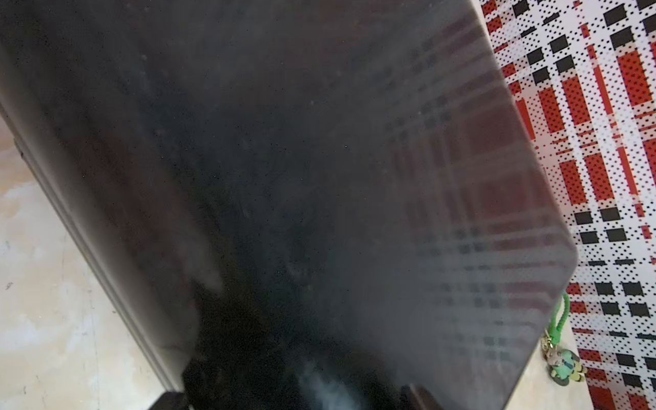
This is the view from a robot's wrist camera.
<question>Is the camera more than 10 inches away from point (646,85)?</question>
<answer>yes</answer>
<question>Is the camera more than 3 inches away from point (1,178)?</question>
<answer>yes</answer>
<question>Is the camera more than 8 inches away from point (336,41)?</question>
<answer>no</answer>
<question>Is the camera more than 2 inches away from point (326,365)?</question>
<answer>yes</answer>
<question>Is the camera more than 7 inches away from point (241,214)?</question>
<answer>no</answer>
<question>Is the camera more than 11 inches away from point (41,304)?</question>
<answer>no</answer>
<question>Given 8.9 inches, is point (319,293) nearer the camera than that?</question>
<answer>yes</answer>
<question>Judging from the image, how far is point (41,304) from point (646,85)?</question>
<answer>approximately 28.4 inches</answer>
